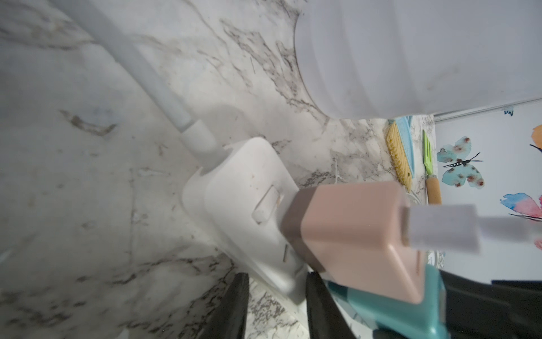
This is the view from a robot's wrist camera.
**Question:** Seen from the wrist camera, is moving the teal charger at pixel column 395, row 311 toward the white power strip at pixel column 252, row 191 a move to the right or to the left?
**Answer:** left

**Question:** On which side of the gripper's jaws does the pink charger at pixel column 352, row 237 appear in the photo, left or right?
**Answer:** right

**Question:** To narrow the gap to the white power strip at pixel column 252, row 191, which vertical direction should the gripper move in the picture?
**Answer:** up

